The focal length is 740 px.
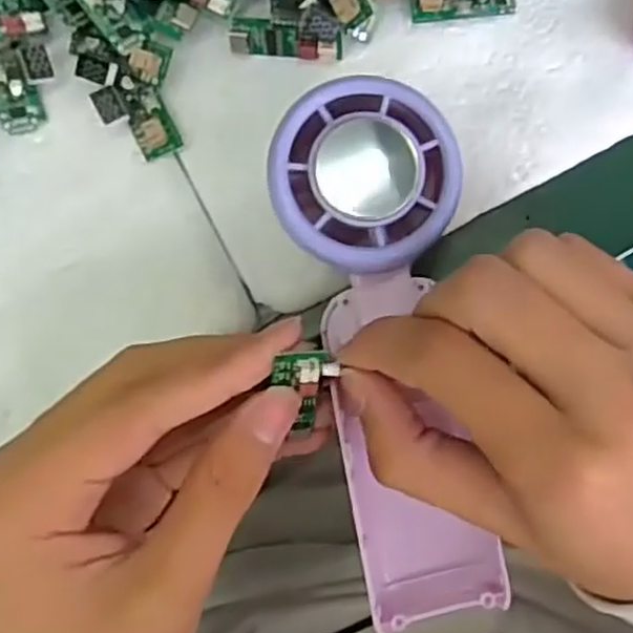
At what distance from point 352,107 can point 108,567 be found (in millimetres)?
141

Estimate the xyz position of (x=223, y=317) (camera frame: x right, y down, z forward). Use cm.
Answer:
(-3.1, -0.1, 27.0)

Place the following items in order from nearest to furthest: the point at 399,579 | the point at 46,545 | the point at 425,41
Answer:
the point at 46,545
the point at 399,579
the point at 425,41

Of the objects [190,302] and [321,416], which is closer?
[321,416]

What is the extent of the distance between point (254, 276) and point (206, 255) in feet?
0.061

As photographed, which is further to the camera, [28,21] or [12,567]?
[28,21]

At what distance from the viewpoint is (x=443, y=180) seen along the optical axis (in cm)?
21.0

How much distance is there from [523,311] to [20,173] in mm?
191

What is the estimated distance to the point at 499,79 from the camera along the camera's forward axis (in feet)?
0.856

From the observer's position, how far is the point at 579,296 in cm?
18.2

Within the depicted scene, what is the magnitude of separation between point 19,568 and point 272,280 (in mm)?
116

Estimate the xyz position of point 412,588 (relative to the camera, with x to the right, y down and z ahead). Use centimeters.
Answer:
(3.2, 8.6, 23.9)

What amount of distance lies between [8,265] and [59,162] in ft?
0.132

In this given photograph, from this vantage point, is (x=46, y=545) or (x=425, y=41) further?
(x=425, y=41)

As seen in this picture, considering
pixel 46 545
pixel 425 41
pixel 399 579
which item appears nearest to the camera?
pixel 46 545

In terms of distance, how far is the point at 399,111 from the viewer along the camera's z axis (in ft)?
0.689

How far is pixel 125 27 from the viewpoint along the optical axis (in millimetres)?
260

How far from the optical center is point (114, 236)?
10.84 inches

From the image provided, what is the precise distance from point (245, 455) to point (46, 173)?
0.131 meters

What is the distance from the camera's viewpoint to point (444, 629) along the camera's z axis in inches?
12.59

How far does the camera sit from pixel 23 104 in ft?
0.898

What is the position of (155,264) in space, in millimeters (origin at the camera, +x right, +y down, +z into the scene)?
(-55, -20, 273)

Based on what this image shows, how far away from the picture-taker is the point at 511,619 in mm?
315
